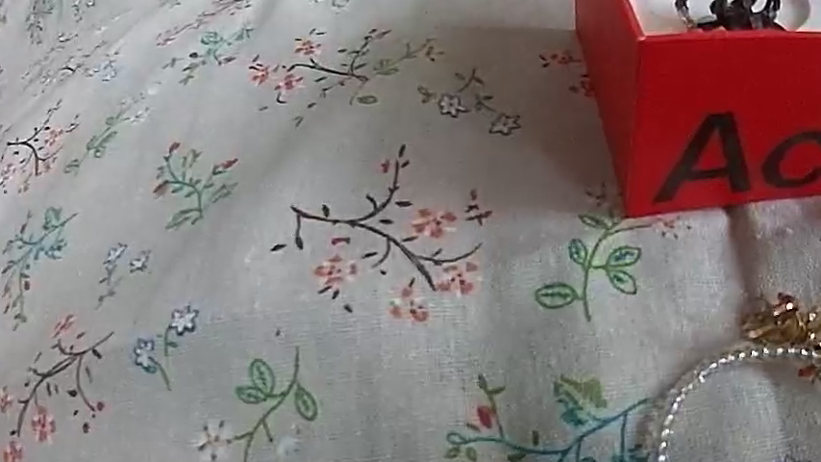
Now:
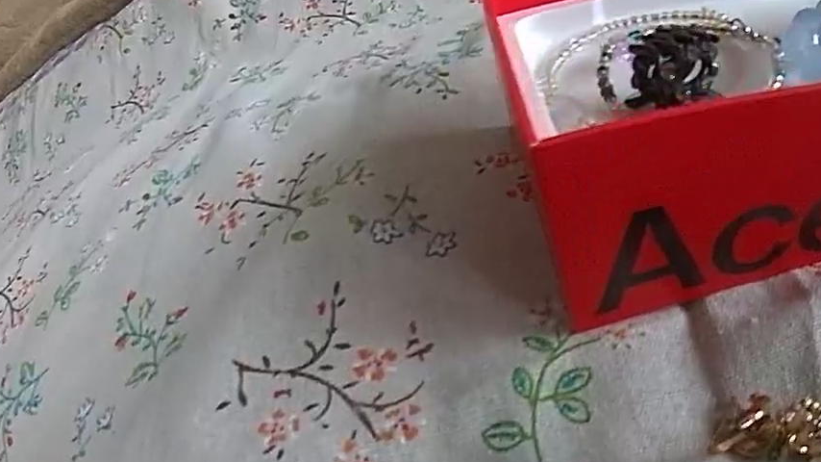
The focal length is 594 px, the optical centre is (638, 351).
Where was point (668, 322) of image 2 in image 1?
[713, 221]
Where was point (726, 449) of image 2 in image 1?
[754, 337]
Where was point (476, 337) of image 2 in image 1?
[534, 209]
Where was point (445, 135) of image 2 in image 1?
[512, 28]
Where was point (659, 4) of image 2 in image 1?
out of view
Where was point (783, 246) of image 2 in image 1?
out of view
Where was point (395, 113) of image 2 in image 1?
[463, 1]
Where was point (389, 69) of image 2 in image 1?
out of view
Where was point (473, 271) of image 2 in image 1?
[534, 152]
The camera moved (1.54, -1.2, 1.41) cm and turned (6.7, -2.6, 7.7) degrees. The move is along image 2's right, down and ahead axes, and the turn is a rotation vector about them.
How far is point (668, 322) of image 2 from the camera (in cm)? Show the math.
Same point in image 1: (713, 221)
Lens distortion: small
Without the rotation = (713, 221) rotated by (-6.7, 2.6, -7.7) degrees = (725, 281)
Disparity in x = 725 - 668 = 57 px
Pixels from centre = 725 - 638 = 87 px
Depth = (focal length * move right - pixels from centre * move ahead) / disparity = (594 * 1.54 - 87 * 1.41) / 57 = (914.76 - 122.67) / 57 = 792.09 / 57 = 13.9 cm
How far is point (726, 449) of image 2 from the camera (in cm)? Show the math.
Same point in image 1: (754, 337)
Lens distortion: small
Without the rotation = (754, 337) rotated by (-6.7, 2.6, -7.7) degrees = (784, 389)
Disparity in y = 389 - 449 = -60 px
Pixels from centre = 389 - 351 = 38 px
Depth = (focal length * move down - pixels from centre * move ahead) / disparity = (594 * (-1.2) - 38 * 1.41) / (-60) = (-712.8 - 53.58) / (-60) = -766.38 / (-60) = 12.8 cm
